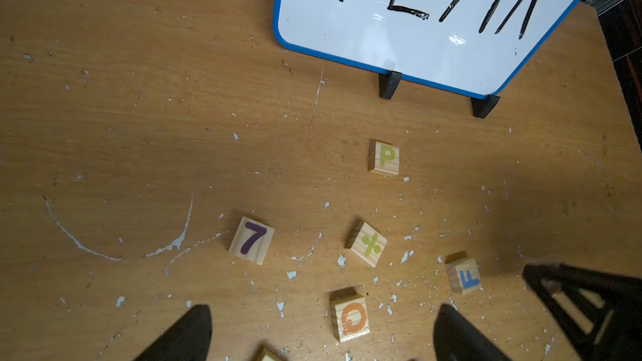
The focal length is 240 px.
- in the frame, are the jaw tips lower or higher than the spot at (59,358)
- Higher.
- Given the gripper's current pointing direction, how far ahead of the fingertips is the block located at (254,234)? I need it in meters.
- 0.100 meters.
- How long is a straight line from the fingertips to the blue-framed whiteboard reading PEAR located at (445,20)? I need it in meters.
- 0.292 meters.
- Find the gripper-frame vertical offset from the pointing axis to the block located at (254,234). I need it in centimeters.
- 4.5 centimeters down.
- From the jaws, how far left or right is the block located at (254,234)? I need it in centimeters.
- 4.9 centimeters left.
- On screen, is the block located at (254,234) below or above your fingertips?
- Above.
